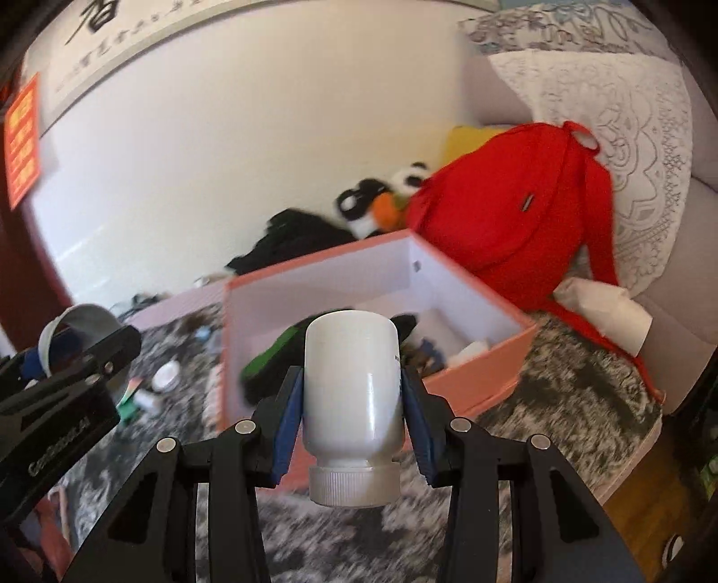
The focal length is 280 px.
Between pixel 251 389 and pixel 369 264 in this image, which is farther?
pixel 369 264

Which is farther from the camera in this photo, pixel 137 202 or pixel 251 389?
pixel 137 202

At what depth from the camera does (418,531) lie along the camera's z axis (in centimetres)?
20.9

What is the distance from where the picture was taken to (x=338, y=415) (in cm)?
9.7

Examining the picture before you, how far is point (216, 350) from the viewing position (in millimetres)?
485

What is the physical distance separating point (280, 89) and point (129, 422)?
892 millimetres

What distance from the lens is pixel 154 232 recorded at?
70.7 centimetres

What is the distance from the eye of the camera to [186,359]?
488mm

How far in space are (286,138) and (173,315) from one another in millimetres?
591

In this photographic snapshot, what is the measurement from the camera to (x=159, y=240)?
2.373 ft

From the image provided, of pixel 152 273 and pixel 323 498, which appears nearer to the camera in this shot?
pixel 323 498

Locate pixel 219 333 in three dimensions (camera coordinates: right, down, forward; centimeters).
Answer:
(-26.5, 5.8, 50.8)

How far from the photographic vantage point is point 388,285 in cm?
55.0

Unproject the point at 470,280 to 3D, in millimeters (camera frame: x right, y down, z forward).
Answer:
(164, -33, 357)

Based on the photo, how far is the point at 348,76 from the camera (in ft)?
1.987

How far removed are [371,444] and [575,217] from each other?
0.544 meters

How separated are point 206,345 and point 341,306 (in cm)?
29.4

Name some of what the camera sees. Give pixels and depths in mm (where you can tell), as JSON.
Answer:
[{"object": "mottled grey blanket", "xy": [584, 395]}, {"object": "pink box", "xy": [476, 381], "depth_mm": 268}, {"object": "red bag", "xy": [507, 211], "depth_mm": 424}, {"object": "white bottle", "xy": [351, 395], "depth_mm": 100}]
